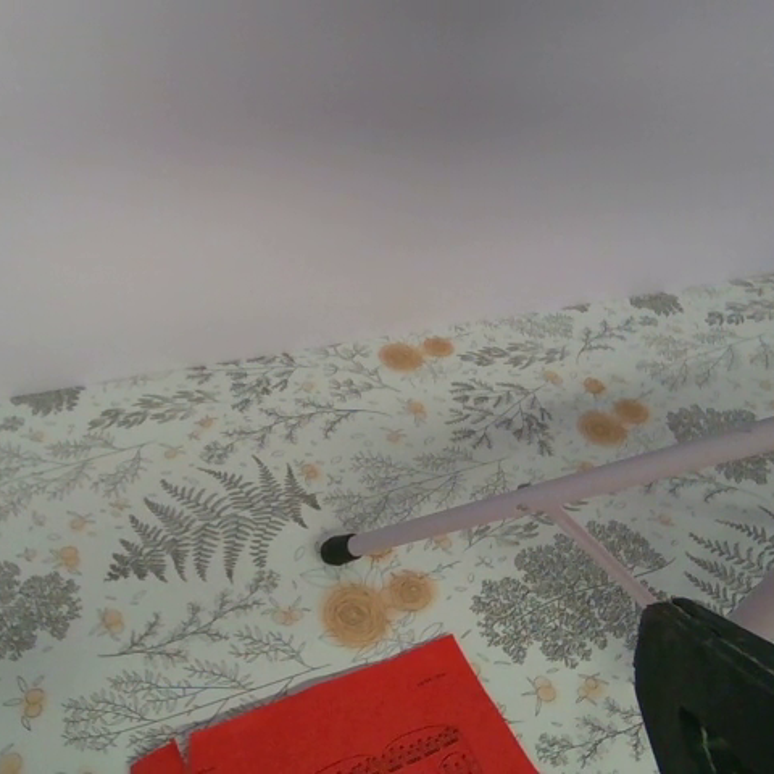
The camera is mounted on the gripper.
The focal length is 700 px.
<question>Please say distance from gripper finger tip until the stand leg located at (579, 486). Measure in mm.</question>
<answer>288</answer>
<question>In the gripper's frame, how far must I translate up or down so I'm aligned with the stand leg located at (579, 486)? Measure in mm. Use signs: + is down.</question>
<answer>121</answer>
